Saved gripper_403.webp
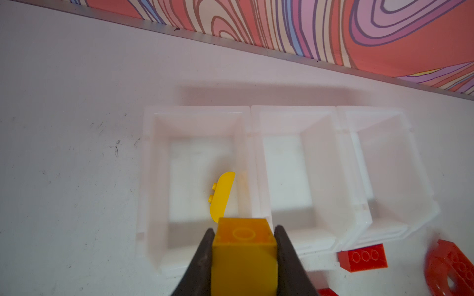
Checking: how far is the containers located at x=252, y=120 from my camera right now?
Around 0.200 metres
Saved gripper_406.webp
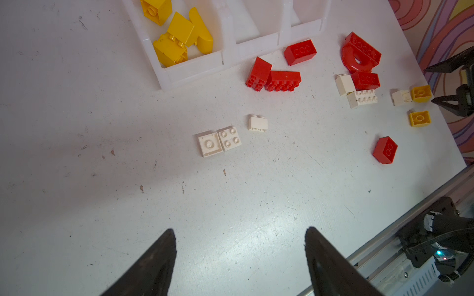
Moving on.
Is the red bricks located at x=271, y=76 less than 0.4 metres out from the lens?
Yes
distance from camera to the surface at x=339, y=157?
Around 0.349 metres
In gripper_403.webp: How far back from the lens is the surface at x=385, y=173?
Around 0.272 metres
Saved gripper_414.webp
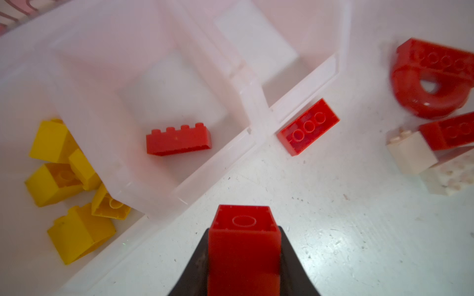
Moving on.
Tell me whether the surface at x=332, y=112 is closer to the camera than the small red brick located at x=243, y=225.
No
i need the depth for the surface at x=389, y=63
Around 0.226 metres
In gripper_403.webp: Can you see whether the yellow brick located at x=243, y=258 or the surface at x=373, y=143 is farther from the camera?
The surface at x=373, y=143
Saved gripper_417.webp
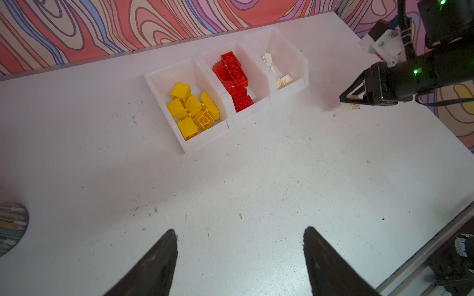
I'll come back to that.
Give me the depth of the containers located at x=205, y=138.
Around 0.348 metres
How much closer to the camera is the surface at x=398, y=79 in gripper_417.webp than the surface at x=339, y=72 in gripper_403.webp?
0.064 metres
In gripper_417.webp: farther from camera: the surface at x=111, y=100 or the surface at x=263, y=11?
The surface at x=263, y=11
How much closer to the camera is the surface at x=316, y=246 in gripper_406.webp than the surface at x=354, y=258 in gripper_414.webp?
0.111 metres
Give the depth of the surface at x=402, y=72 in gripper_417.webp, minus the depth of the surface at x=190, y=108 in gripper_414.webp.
0.074 metres
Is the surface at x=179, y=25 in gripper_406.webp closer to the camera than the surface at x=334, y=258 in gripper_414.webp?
No
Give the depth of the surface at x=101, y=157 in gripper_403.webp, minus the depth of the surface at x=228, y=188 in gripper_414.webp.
0.033 metres
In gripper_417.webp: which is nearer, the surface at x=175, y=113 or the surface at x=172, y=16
The surface at x=175, y=113
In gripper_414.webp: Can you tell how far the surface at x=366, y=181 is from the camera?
Around 0.203 metres
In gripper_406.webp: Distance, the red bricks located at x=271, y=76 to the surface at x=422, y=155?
Around 0.449 metres
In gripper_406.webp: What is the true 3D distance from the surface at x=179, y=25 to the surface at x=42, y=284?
Around 0.350 metres
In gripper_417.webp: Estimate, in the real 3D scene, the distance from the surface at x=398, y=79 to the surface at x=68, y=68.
Around 0.732 metres
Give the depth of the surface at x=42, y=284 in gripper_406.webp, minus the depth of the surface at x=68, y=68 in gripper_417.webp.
-0.230 metres
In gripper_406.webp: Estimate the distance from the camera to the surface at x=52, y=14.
Around 0.251 metres
